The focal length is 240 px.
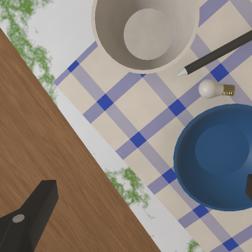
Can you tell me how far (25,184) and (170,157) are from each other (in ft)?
3.50

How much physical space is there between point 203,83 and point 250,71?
55mm

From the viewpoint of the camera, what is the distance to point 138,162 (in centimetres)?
28.8

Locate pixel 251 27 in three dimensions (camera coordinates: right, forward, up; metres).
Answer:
(0.128, 0.243, 0.101)

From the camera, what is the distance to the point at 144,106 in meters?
0.27

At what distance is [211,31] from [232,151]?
13.2 cm

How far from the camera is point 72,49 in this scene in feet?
0.89

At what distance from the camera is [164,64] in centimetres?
18.9

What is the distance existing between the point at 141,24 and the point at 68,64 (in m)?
0.09

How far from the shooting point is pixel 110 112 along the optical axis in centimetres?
28.0

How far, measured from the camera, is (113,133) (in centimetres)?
28.5

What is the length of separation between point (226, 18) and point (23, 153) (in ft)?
3.58

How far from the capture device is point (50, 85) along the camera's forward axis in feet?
0.93

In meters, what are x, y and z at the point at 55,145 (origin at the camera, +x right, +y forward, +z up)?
(-0.322, 1.109, -0.089)

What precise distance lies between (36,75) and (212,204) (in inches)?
9.57

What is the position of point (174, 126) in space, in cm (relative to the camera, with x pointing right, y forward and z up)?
(5.5, 27.4, -0.1)

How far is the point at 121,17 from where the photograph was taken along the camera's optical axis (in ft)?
0.78

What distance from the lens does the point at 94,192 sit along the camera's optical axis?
3.716 feet
